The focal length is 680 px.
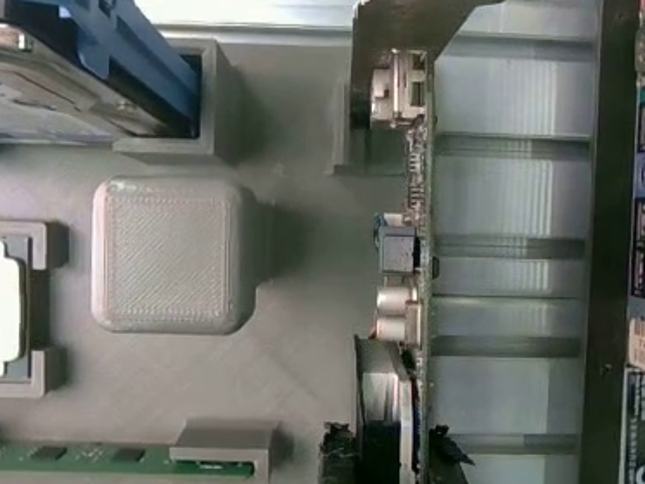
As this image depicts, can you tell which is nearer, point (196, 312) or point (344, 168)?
point (196, 312)

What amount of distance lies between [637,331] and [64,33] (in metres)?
0.211

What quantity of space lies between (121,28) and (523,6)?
175mm

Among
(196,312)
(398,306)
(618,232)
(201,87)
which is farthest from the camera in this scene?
(618,232)

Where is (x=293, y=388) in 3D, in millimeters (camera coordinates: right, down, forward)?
(-11, 58, 268)

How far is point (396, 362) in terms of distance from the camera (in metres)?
0.144

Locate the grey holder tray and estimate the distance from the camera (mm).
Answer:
(215, 111), 226 mm

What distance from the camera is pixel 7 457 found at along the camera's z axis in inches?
9.89

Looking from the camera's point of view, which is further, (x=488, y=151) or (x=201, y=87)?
(x=488, y=151)

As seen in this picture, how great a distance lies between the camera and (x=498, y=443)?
0.272 metres

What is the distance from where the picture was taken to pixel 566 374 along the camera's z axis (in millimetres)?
270

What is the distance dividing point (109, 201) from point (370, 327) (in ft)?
0.515

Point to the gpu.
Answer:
(402,275)

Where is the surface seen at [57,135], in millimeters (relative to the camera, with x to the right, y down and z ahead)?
(-90, -36, 237)

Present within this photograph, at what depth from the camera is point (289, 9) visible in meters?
0.271

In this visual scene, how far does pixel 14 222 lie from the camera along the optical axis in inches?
10.15

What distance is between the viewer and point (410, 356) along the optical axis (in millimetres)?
147

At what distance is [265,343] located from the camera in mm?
268

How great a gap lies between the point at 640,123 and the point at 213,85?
155mm
